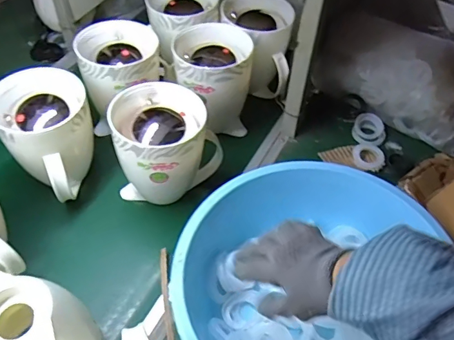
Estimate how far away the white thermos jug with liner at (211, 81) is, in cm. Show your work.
Edges: (215, 22), (215, 133)
Physical size: about 22.5 cm
Apparent size = 133 - 22 = 111 px
Focal length: about 430 px
Depth = focal length * physical size / apparent size = 430 * 22.5 / 111 = 87.2 cm
